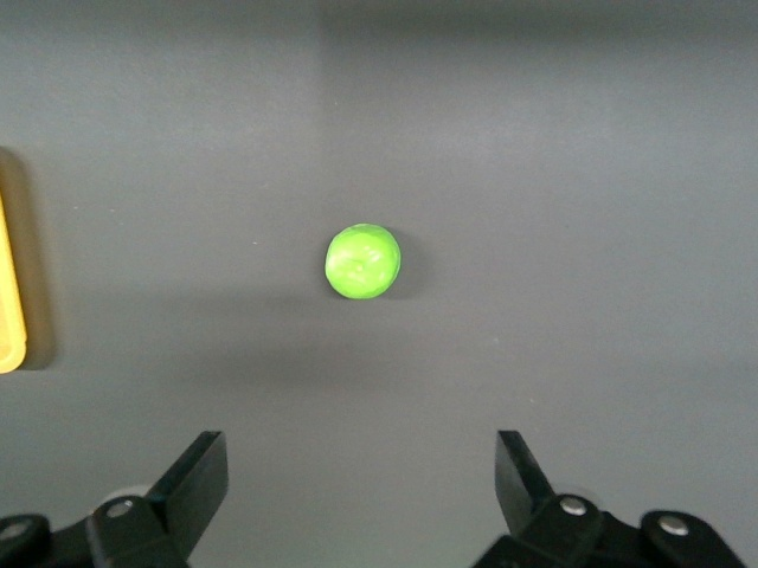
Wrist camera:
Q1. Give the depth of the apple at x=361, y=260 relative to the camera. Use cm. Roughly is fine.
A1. It's roughly 44 cm from the lens.

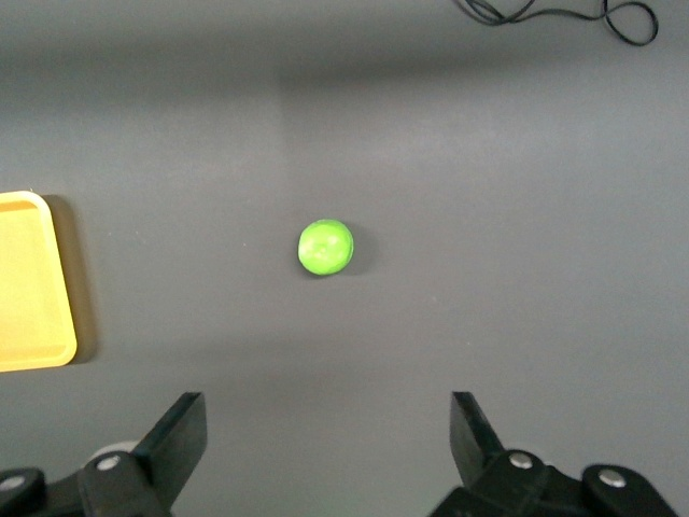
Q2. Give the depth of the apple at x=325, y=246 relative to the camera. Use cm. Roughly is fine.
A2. It's roughly 54 cm from the lens.

